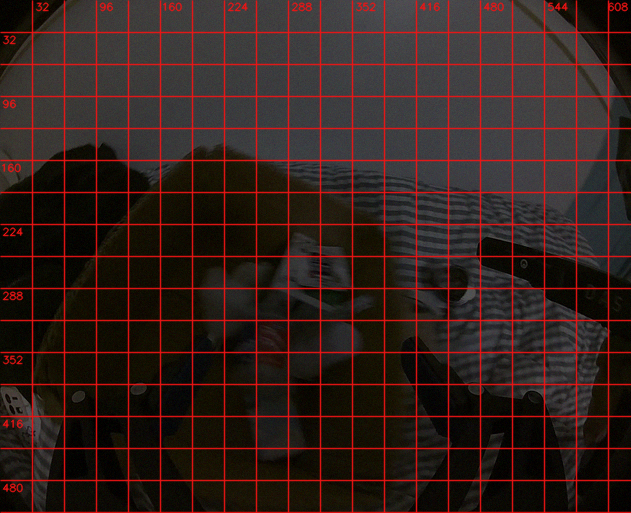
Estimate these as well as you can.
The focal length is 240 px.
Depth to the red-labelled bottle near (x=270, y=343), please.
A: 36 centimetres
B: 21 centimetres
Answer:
B
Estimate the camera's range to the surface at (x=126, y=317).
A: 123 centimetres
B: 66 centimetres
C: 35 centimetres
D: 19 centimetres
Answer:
D
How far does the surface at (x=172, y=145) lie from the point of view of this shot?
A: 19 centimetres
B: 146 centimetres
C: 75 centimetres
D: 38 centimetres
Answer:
D
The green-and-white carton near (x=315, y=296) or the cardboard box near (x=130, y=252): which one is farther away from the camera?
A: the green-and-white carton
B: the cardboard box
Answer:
A
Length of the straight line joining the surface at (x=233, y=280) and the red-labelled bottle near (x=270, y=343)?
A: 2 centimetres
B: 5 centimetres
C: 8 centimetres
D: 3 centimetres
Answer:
C
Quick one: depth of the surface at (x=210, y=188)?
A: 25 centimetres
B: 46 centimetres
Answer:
A
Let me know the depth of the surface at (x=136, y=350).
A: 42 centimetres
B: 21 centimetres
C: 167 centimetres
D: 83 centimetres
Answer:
B
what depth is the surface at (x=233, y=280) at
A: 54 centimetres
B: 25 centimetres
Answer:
B
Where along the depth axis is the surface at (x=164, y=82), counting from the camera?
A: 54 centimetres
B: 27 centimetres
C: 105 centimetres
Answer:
B
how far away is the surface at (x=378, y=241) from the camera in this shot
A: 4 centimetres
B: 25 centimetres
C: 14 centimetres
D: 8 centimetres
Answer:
B
